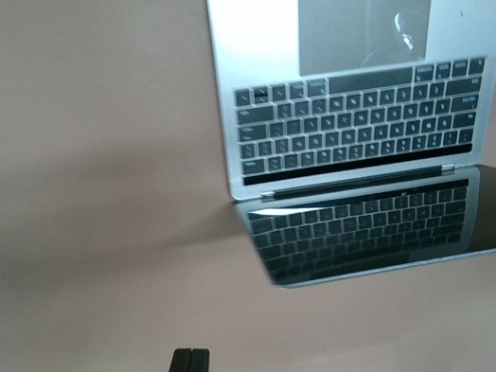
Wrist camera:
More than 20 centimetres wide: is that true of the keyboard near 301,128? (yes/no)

No

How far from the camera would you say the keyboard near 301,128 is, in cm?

39.6 centimetres

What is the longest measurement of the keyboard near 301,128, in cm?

26.9 centimetres

